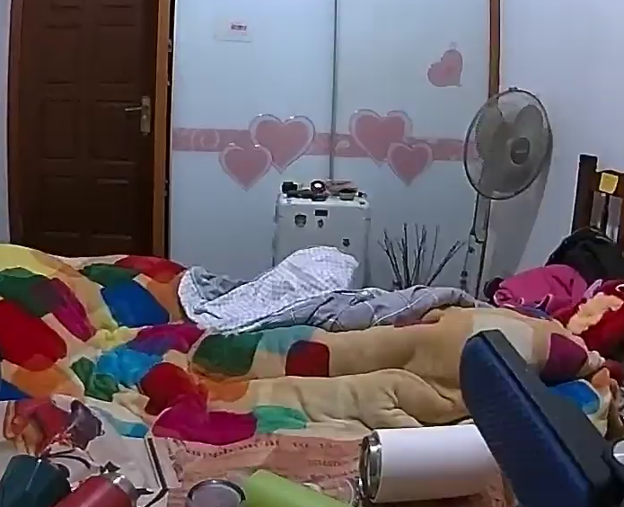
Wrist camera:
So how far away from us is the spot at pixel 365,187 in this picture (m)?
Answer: I'd estimate 2.467 m.
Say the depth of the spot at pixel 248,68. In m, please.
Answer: 2.259 m from the camera.
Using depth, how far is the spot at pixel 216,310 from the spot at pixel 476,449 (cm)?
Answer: Close to 79.3 cm.
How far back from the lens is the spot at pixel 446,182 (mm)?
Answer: 2524 mm.
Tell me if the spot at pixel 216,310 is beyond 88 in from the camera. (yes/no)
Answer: No.
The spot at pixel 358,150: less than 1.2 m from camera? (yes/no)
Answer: No.
